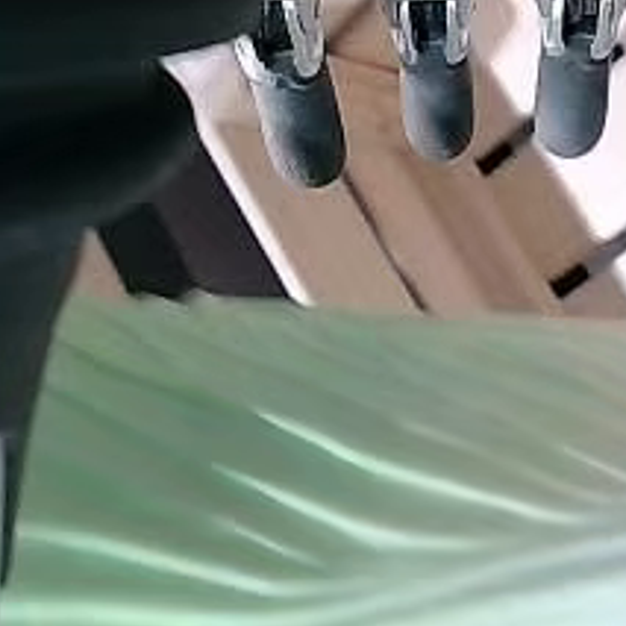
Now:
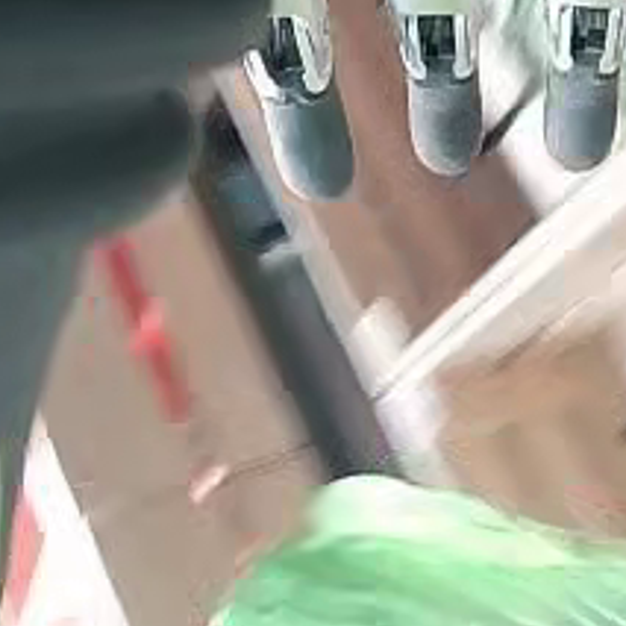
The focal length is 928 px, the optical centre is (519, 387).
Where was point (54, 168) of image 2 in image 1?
on the gripper
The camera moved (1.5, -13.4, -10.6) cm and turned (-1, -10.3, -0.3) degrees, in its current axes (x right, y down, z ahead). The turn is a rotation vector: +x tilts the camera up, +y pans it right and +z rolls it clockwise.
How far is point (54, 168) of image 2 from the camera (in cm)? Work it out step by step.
Match in image 1: it moves with the camera, so can't triangulate
Estimated depth ≈ 5.8 cm
